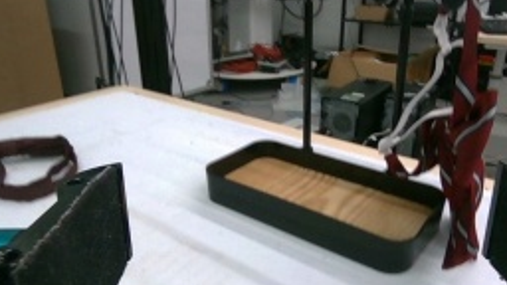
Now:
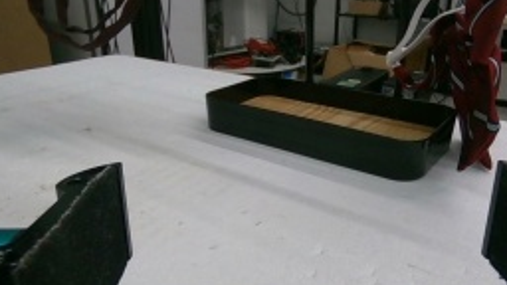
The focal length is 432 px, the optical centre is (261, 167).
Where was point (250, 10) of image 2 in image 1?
[255, 15]
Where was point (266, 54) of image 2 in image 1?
[271, 60]
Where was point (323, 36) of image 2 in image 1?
[329, 39]
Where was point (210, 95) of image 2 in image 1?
[210, 168]
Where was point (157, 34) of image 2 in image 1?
[163, 53]
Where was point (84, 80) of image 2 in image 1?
[90, 127]
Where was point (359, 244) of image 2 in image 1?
out of view
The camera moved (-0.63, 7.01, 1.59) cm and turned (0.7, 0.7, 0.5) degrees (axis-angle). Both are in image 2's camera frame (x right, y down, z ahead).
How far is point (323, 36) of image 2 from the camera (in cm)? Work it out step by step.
Same point in image 1: (329, 39)
Lens distortion: small
Corrected for the turn = (329, 39) rotated by (-0.7, -0.7, -0.5) degrees = (322, 44)
Disparity in y = 44 - 36 = 8 px, too small to triangulate
Depth: about 339.9 cm
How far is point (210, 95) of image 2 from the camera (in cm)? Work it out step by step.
Same point in image 1: (210, 168)
Lens distortion: small
Corrected for the turn = (210, 168) rotated by (-0.7, -0.7, -0.5) degrees = (205, 174)
Disparity in y = 174 - 95 = 79 px
Pixels from centre = 174 - 167 = 7 px
Depth = (focal length * move down - pixels from centre * move ahead) / disparity = (432 * 7.01 - 7 * 1.59) / 79 = (3028.32 - 11.13) / 79 = 3017.19 / 79 = 38.2 cm
